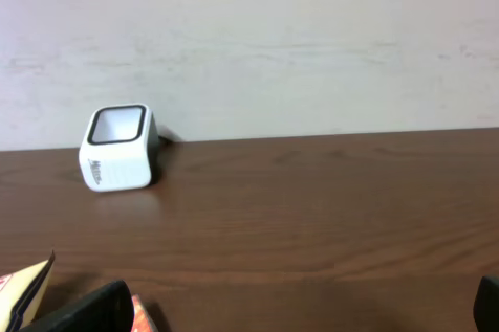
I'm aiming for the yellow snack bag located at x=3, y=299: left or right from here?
left
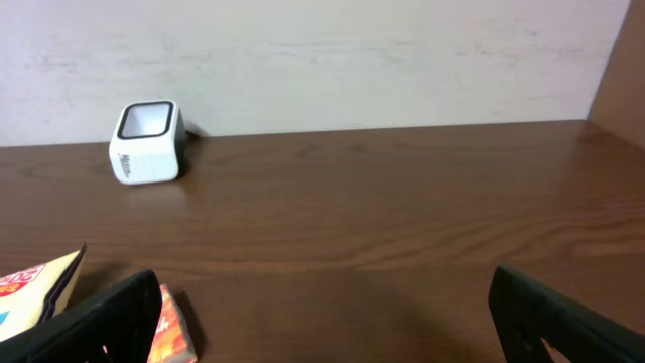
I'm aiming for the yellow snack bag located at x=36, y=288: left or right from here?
left
